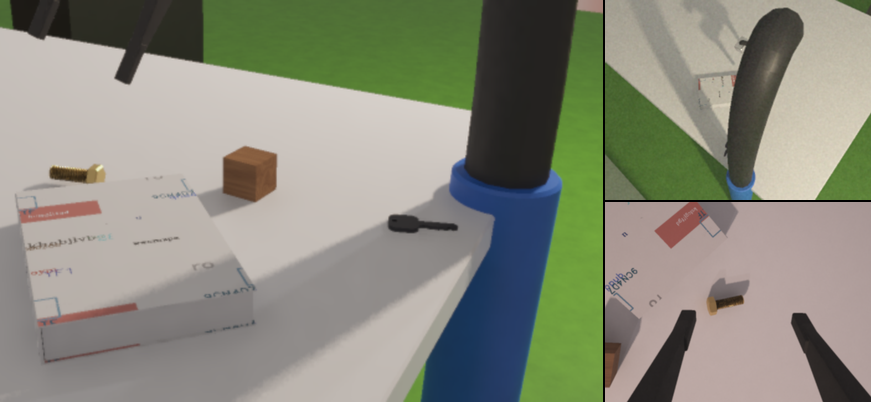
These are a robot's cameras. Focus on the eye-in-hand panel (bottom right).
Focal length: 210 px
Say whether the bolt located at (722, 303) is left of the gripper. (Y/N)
Y
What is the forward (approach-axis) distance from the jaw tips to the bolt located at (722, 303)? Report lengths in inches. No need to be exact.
Approximately 3 inches
